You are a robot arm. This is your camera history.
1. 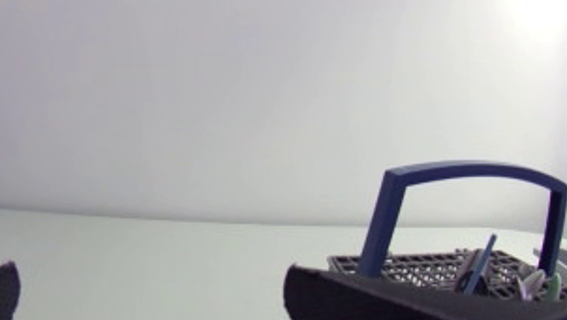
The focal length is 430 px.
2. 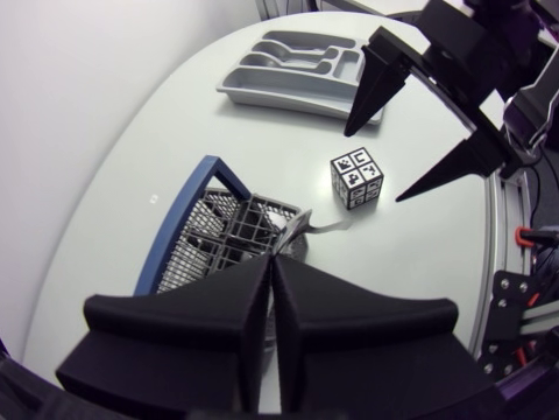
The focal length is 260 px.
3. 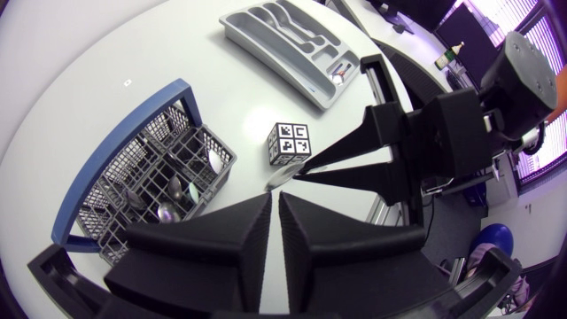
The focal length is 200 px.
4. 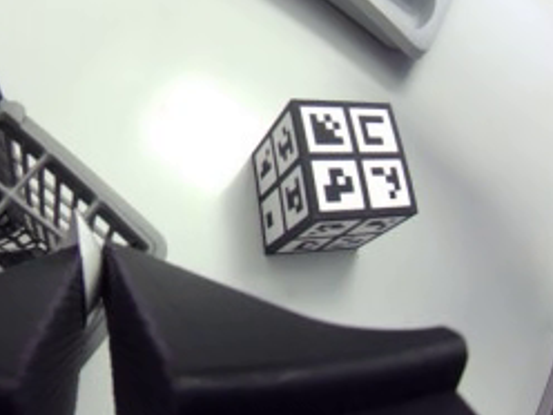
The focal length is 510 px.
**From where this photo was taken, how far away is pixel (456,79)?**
38.3 cm

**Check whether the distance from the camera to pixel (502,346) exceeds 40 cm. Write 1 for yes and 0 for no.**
0

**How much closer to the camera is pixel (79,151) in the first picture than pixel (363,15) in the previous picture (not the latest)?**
11.9 cm

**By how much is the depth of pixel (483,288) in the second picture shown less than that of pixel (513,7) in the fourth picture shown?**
16.9 cm

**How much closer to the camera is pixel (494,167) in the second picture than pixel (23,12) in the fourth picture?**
12.7 cm

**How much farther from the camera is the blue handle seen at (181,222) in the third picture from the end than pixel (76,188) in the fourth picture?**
7.5 cm

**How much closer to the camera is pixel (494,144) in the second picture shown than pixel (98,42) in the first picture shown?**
55.3 cm

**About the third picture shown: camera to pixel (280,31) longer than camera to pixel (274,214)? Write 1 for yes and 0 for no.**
1

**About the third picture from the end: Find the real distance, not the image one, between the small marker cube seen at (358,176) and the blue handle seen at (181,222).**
25.6 cm

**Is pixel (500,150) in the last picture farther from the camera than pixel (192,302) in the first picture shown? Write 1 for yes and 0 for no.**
0

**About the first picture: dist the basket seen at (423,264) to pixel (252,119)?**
49.7 cm

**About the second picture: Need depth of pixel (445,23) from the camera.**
9.6 cm

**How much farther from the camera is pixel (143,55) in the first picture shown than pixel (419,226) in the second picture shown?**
34.4 cm

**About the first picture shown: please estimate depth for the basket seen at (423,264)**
36.5 cm

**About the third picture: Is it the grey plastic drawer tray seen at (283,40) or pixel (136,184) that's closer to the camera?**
Pixel (136,184)

